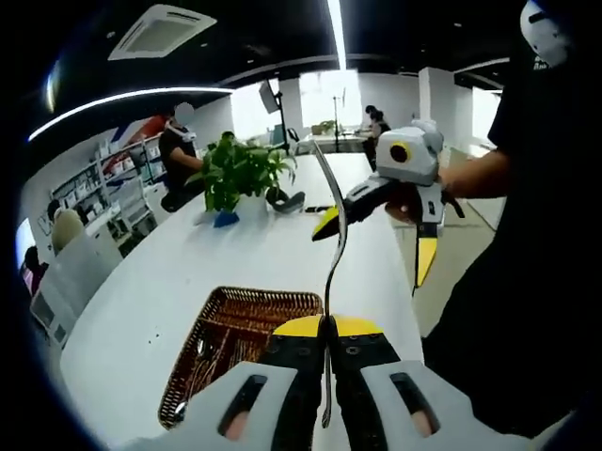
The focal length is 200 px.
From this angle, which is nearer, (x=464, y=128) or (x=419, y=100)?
(x=464, y=128)

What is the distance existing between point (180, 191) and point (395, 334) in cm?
153.5

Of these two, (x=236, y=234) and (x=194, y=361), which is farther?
(x=236, y=234)

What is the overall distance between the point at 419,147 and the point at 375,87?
16.540 feet

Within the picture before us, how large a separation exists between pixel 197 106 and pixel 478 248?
6847 millimetres

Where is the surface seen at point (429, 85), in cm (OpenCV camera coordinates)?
(223.4, -299.6, 282.2)

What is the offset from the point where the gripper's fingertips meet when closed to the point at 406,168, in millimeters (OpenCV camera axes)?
(103, -124, 87)

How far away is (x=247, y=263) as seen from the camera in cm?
54.8

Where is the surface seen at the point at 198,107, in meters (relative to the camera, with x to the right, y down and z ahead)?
(-3.588, -3.605, 4.130)

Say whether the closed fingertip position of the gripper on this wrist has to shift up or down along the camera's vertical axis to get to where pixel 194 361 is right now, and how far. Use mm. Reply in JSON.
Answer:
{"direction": "down", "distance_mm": 210}

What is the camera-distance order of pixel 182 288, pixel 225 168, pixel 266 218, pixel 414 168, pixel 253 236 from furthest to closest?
1. pixel 266 218
2. pixel 253 236
3. pixel 225 168
4. pixel 182 288
5. pixel 414 168

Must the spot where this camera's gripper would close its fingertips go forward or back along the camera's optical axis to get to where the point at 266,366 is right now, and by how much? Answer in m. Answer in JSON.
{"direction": "back", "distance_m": 0.063}

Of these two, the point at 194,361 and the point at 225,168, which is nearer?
the point at 194,361

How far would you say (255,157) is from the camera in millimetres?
593

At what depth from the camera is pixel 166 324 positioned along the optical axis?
1.153ft

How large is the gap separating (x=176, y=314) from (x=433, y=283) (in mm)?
1602

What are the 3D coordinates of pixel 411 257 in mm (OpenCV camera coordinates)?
(774, 229, 1571)

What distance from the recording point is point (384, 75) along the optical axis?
353.8cm

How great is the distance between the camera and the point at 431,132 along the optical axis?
7.25 inches

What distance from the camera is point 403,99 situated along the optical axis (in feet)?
12.416

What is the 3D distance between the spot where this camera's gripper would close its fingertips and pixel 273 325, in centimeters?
29.5

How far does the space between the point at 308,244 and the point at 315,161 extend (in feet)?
3.788

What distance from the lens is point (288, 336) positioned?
0.085m

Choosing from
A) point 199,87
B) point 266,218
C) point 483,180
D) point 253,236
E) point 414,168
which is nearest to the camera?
point 414,168

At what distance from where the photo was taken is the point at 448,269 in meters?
1.441

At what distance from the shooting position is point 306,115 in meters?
4.296

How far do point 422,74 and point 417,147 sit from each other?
4.825 m
